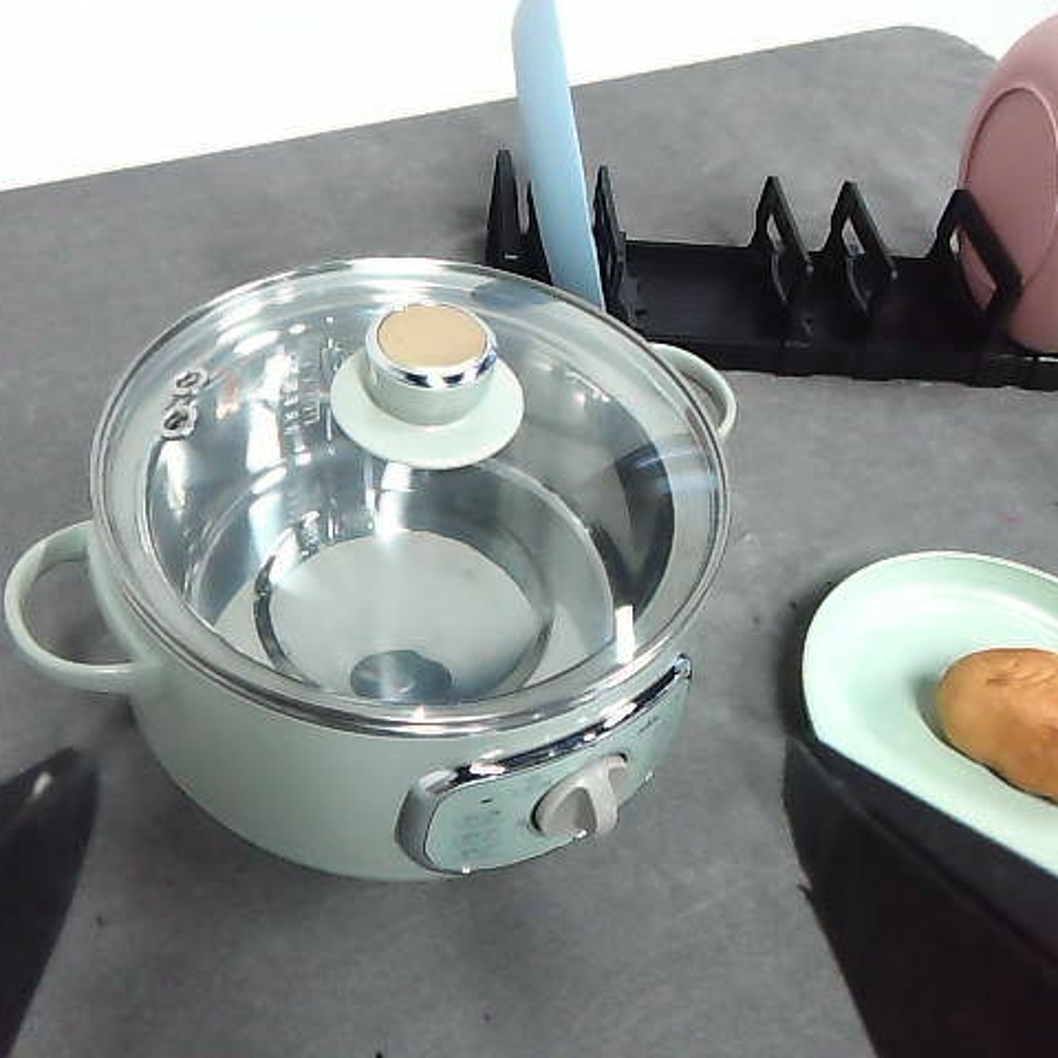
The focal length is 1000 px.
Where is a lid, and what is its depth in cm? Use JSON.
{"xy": [353, 578], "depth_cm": 47.4}
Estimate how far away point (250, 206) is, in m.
0.744
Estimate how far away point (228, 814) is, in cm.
38.4
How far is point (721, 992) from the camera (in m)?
0.403
